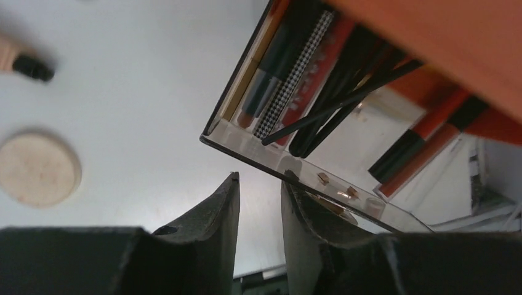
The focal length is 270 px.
| Euclidean distance to the tan disc from fingertips | 0.30 meters |
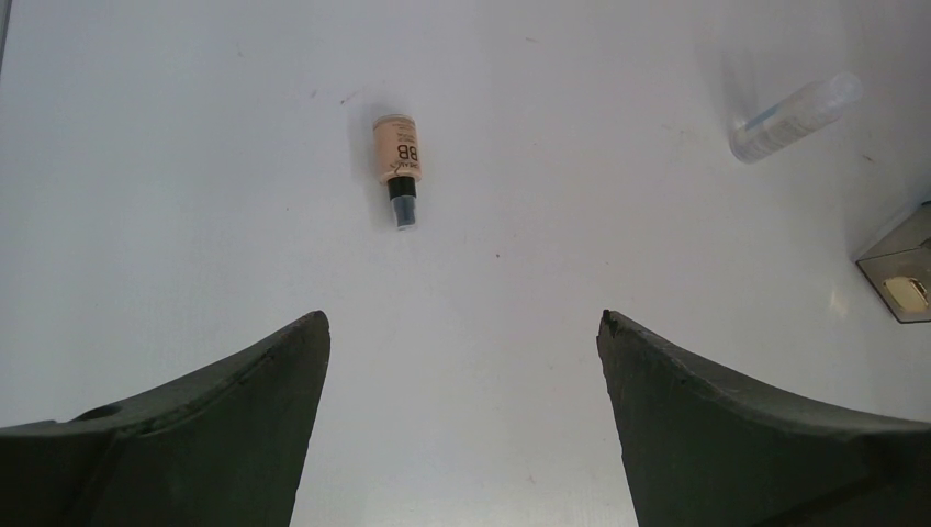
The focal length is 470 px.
| Euclidean distance to the bottle at pixel x=816, y=104 from fingertips | 0.43 meters |
